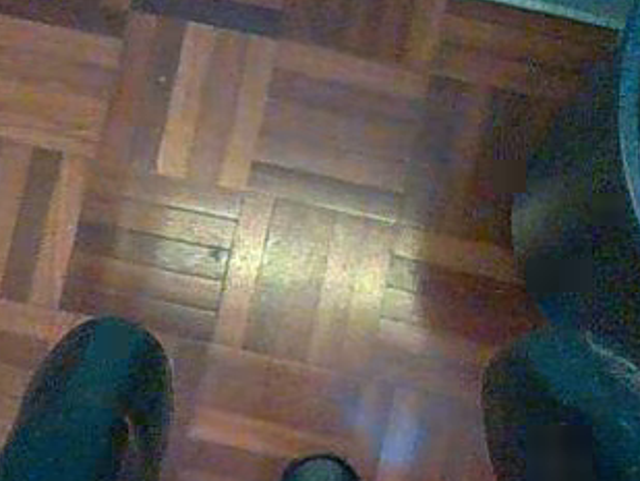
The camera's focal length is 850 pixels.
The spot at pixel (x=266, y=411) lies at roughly 0.651 m from the camera.
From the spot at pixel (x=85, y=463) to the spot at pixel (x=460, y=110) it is 0.649 m.
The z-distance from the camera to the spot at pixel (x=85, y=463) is 0.067 m.
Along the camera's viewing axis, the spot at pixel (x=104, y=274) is 0.661 m out.
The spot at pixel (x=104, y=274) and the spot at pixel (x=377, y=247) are 0.218 m apart.
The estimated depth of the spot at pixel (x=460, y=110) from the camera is 0.691 m.
